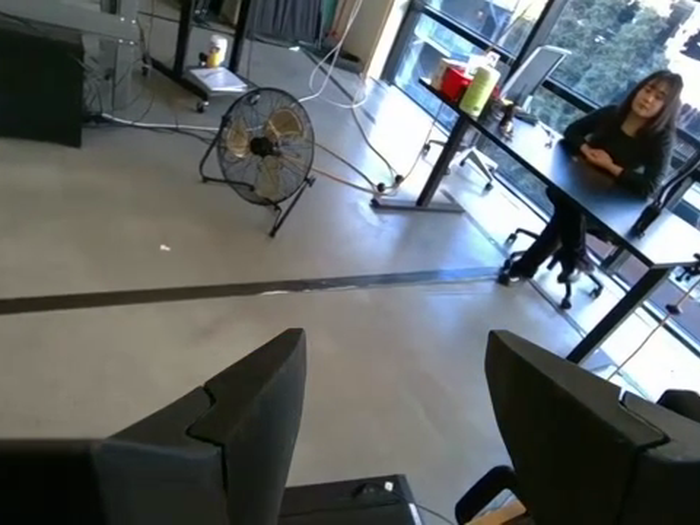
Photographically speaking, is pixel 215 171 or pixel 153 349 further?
pixel 215 171

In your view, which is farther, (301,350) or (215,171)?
(215,171)

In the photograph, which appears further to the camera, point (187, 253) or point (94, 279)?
point (187, 253)

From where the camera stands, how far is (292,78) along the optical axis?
4086 mm

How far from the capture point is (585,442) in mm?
67

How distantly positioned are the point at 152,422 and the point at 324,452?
5.057ft

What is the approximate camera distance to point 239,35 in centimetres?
331.1

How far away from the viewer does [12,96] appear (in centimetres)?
204.4

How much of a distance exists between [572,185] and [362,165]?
1.576 metres

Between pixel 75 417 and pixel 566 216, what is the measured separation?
2.453 meters

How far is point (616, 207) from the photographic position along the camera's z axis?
6.495 feet

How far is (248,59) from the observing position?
406.7cm

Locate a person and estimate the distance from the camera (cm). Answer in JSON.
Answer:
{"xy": [632, 124], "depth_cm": 234.7}

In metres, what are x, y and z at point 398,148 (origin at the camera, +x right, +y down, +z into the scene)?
(0.382, -0.896, 3.703)

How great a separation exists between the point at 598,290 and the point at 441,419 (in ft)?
6.036

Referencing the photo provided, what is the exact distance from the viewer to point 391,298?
2.248 m

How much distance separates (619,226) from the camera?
5.869ft

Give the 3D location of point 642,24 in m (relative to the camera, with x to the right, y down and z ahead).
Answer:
(1.972, -1.609, 3.159)
